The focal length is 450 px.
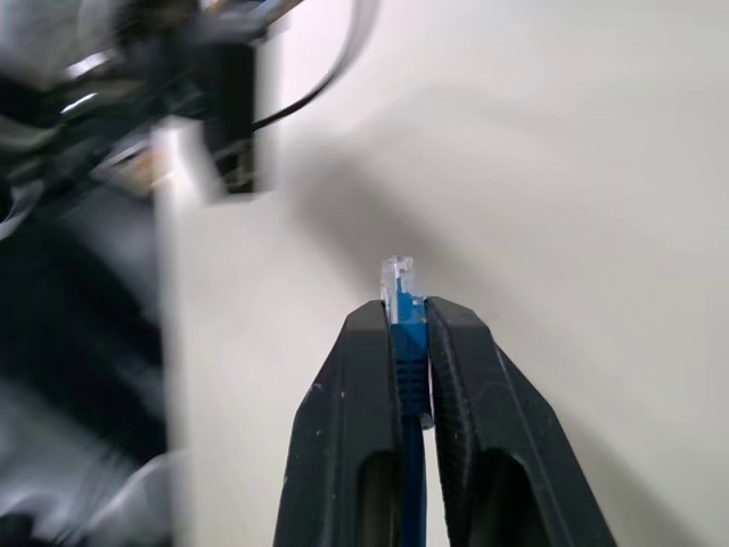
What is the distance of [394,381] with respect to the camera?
0.069 metres

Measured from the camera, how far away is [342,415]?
0.206 feet

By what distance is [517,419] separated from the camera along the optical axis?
2.45 inches

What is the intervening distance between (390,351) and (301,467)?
23 mm

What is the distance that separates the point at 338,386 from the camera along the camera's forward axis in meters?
0.067

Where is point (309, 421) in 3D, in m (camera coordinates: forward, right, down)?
(0.065, -0.007, 0.021)

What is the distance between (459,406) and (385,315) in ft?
0.091

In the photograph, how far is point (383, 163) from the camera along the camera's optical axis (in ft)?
0.911

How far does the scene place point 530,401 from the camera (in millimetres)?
66

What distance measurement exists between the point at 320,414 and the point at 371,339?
0.016m

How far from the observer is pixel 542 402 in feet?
0.216

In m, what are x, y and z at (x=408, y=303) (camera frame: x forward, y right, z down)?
(0.093, 0.010, 0.006)

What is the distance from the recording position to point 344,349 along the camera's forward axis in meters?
0.074

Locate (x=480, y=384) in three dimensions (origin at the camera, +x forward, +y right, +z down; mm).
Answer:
(67, 18, 17)

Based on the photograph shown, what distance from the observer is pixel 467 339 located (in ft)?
0.248
